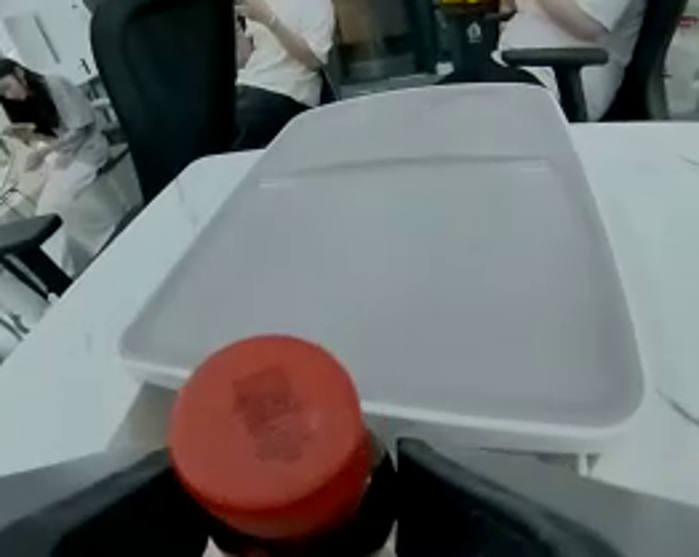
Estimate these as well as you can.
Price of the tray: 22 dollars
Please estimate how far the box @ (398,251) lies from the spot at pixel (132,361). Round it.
12 centimeters
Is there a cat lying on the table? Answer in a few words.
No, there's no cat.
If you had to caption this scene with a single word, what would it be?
Office
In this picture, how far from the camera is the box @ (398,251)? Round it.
16 centimeters
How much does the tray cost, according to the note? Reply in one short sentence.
The tray costs 22 dollars.
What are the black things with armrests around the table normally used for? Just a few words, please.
Sitting on
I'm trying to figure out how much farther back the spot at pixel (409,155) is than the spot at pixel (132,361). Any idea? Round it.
6 centimeters
